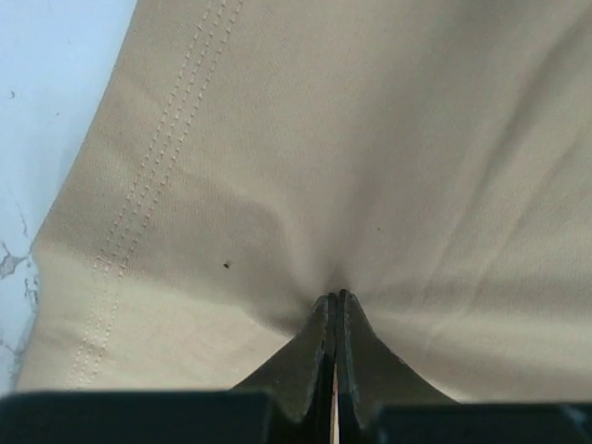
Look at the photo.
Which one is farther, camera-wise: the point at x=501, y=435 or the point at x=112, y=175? the point at x=112, y=175
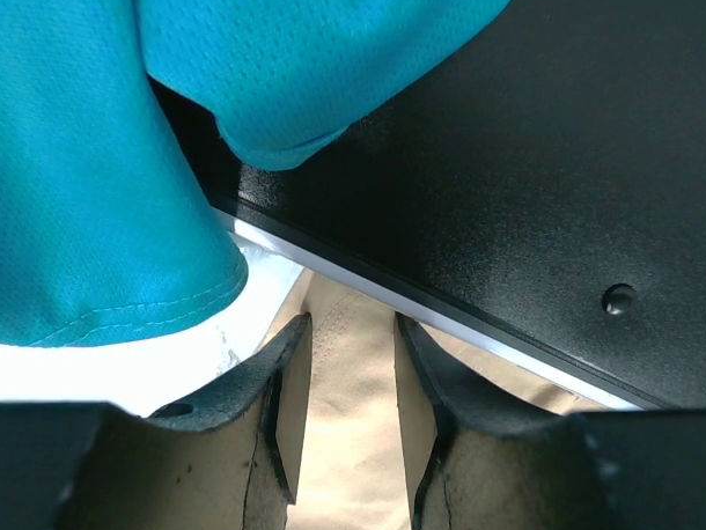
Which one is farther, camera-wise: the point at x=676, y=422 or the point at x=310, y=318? the point at x=310, y=318
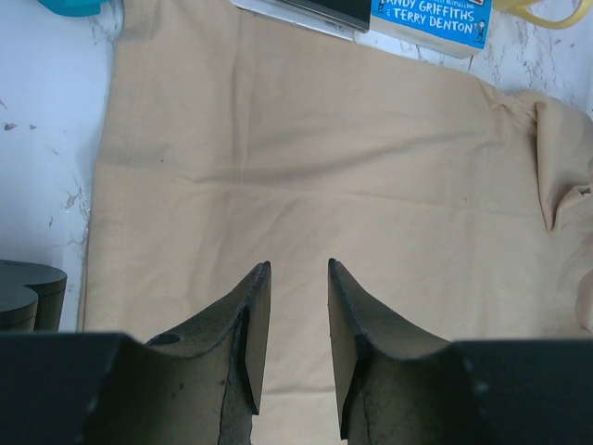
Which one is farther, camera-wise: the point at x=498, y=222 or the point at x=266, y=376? the point at x=498, y=222
